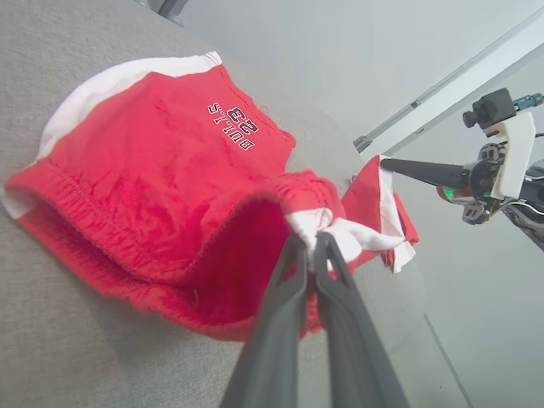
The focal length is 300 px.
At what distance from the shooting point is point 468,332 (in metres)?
0.996

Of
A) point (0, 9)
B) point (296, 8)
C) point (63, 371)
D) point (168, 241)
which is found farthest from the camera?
point (296, 8)

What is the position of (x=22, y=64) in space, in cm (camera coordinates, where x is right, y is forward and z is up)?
(-16.5, 22.1, 9.3)

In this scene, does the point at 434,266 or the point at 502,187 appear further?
the point at 434,266

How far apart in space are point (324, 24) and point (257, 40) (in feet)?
0.617

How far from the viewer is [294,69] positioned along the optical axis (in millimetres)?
927

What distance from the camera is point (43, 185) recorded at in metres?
0.174

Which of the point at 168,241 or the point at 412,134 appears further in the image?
the point at 412,134

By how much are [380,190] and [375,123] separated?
112.8 centimetres

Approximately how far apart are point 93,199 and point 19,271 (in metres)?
0.051

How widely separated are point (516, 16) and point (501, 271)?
2.953 ft

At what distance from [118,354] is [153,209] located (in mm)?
87

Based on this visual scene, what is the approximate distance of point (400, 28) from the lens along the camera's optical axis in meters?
0.902

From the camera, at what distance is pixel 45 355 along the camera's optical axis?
0.495ft

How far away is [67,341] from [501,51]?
4.493 ft

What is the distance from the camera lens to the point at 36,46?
0.781 feet

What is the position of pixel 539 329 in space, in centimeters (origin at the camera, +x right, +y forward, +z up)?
(89.2, 86.3, -42.0)

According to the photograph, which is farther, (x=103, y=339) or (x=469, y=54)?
(x=469, y=54)

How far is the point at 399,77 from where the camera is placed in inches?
42.99

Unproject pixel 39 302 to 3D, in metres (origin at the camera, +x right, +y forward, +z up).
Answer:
(-0.113, 0.158, -0.048)

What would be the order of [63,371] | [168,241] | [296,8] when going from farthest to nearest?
[296,8], [168,241], [63,371]

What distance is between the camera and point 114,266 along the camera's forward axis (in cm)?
18.3

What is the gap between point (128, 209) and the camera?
0.198 meters
